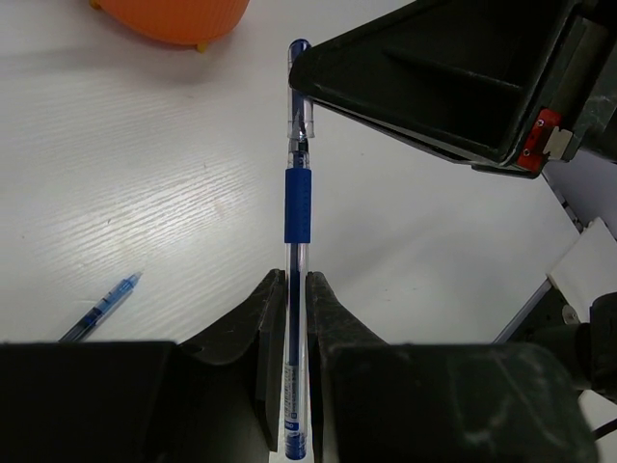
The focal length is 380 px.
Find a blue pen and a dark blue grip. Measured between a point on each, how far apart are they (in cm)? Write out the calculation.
Blue pen: pixel (117, 296), depth ≈ 24.8 cm
Dark blue grip: pixel (299, 178), depth ≈ 13.9 cm
Gap in the image plane ≈ 13.8 cm
Depth gap = 24.8 - 13.9 = 10.9 cm
Distance = sqrt(gap in the image plane^2 + depth gap^2) = sqrt(13.8^2 + 10.9^2) = 17.6 cm
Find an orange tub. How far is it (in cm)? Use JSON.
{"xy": [196, 23], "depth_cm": 30.5}
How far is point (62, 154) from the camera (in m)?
0.265
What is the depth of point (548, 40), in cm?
11.8
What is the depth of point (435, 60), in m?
0.131
